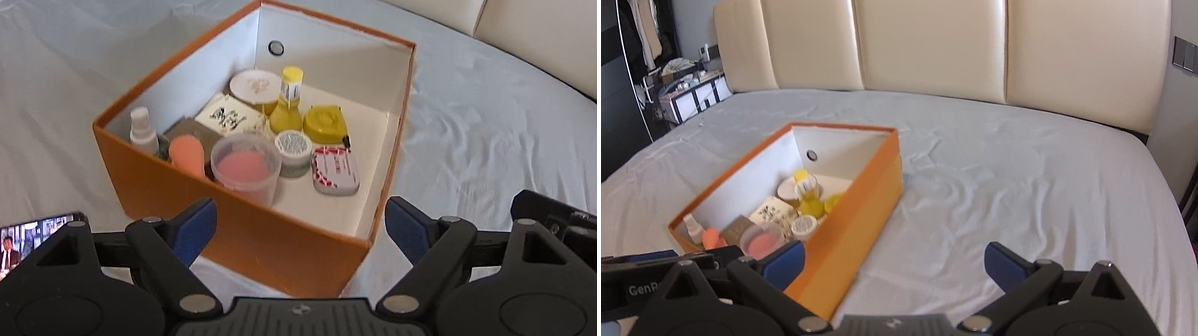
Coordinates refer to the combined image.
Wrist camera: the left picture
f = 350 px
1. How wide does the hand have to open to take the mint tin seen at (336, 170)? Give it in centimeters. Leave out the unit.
5.1
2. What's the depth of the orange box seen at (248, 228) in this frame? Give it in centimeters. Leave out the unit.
22.8
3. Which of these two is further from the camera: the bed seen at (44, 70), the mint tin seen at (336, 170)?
bed
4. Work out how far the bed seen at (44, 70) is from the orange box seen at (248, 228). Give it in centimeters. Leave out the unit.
46.6
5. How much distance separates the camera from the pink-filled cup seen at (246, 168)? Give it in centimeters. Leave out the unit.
31.9
